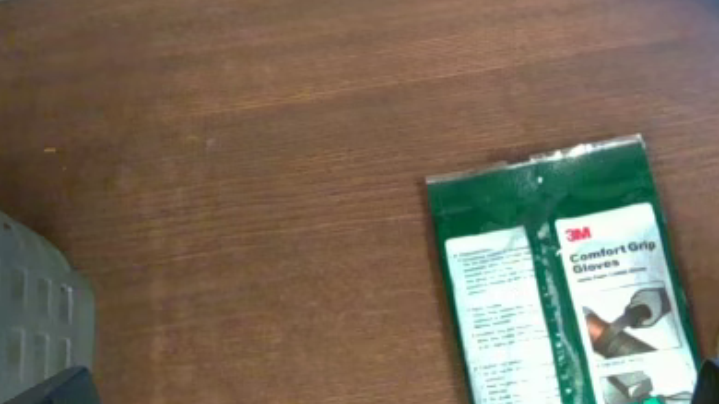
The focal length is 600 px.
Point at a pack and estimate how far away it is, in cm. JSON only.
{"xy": [565, 334], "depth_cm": 35.1}
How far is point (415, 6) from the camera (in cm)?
45.8
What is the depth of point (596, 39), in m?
0.431
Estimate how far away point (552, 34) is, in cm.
43.7
